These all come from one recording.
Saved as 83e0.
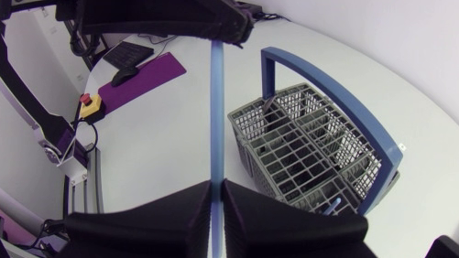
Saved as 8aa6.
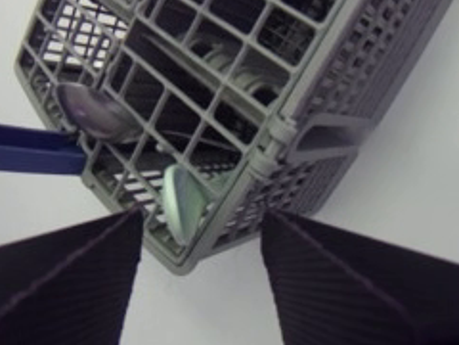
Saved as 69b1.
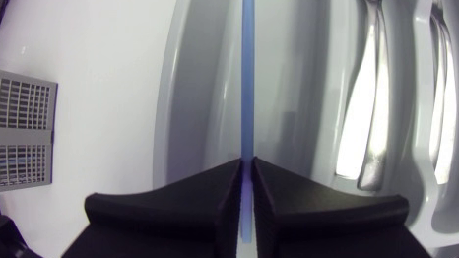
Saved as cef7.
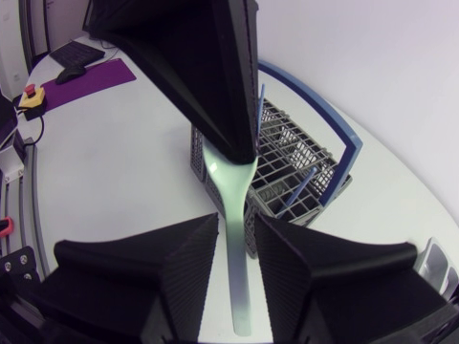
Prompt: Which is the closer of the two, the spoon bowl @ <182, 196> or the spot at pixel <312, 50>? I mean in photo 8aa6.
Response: the spot at pixel <312, 50>

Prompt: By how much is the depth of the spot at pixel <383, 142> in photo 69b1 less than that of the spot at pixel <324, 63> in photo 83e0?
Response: 0.446 metres

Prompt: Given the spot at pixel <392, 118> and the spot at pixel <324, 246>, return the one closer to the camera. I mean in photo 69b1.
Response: the spot at pixel <324, 246>

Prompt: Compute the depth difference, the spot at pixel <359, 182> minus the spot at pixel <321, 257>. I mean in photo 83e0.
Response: 0.156 metres

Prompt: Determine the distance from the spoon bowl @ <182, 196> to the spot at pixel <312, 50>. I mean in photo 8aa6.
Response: 0.063 metres

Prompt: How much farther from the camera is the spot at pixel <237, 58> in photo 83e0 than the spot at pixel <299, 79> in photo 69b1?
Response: 0.530 metres

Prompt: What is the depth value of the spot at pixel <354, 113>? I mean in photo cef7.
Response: 0.638 metres

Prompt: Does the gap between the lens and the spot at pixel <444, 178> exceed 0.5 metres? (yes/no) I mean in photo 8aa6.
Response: no

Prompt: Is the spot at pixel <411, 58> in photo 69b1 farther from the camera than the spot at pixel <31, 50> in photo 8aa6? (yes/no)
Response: no

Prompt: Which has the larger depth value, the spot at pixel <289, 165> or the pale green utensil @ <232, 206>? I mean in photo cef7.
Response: the spot at pixel <289, 165>

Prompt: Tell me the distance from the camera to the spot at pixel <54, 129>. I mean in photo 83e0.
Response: 0.318 metres

